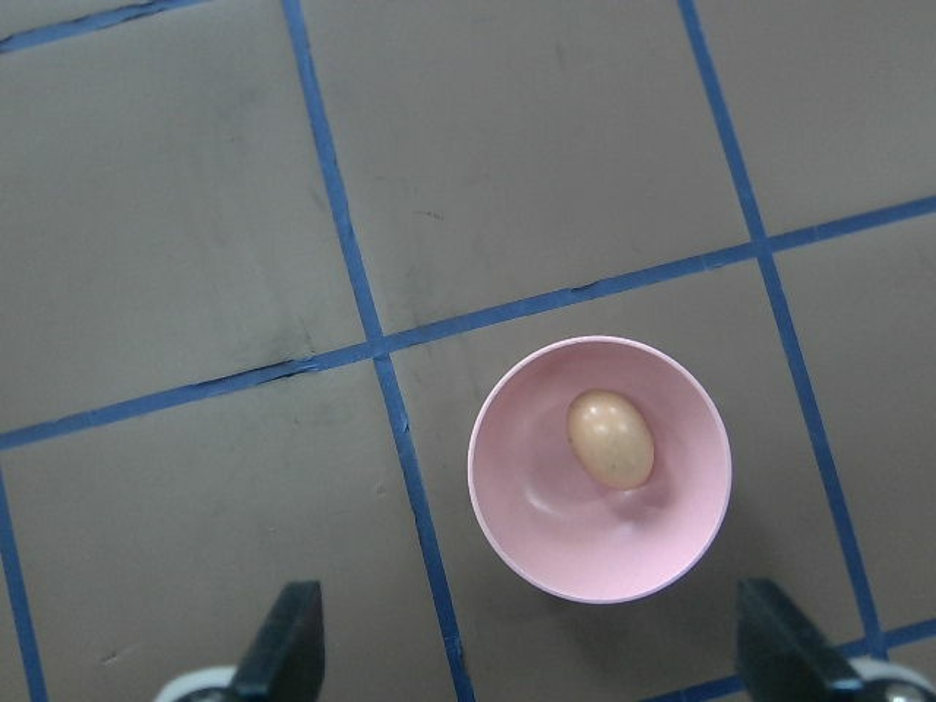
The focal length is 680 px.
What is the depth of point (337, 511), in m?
0.400
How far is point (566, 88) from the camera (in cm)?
42.1
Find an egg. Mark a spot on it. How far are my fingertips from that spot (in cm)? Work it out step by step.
Where the fingertips would meet: at (524, 596), depth ~ 16.0 cm
Egg: at (609, 432), depth ~ 37.0 cm
Forward = object depth - fingertip depth = 37.0 - 16.0 = 21.0 cm
Right of the fingertips ~ 6.2 cm
Down from the fingertips ~ -1.3 cm
Straight-line distance = sqrt(forward**2 + right**2 + down**2) = sqrt(21.0**2 + 6.2**2 + (-1.3)**2) = 21.9 cm
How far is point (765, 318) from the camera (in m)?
0.410
